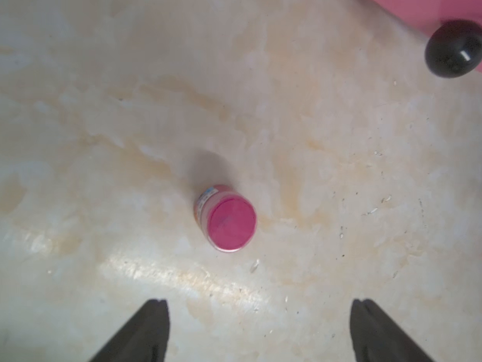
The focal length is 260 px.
Query: What side-to-side motion aligns the claw with the magenta can near (x=224, y=210) (cm)? Number only. Positive means right.
Result: -1.5
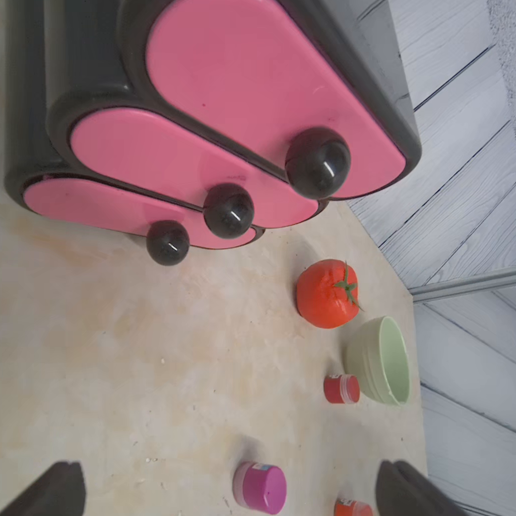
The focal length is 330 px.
Query: What side-to-side motion aligns the claw with the magenta can near (x=257, y=479) (cm)? Number only. Count right as positive.
Result: 3.2
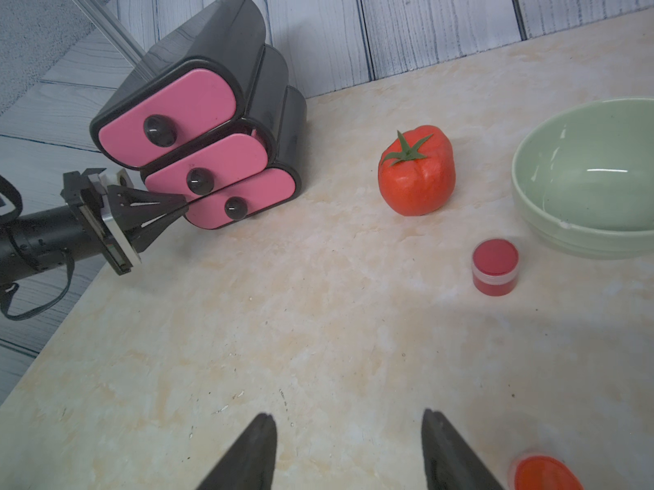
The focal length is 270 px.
Query: What side-to-side motion aligns the claw with the round black knob near (x=157, y=126) (cm)? Number only. Count right as positive.
Result: -20.3
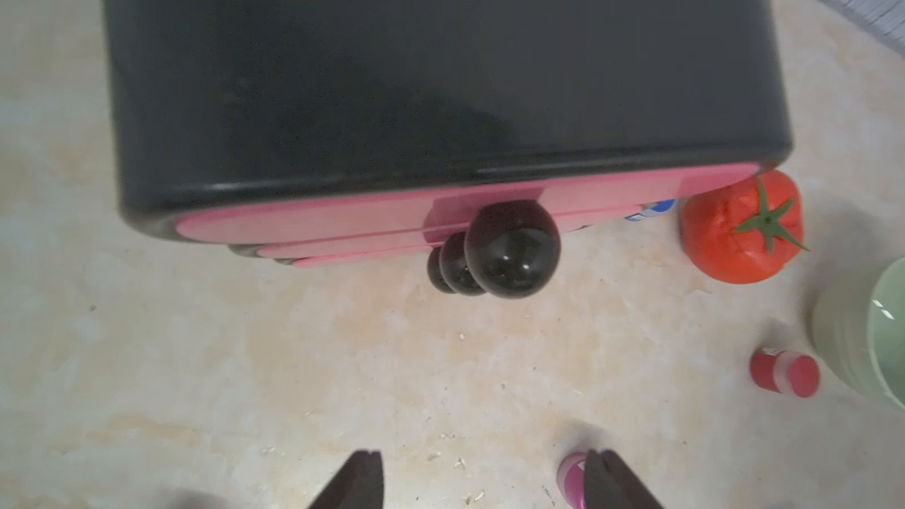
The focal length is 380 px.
Query: What side-to-side motion aligns the claw with the magenta can near (x=570, y=471) (cm)? Number only. Positive means right.
Result: 7.0
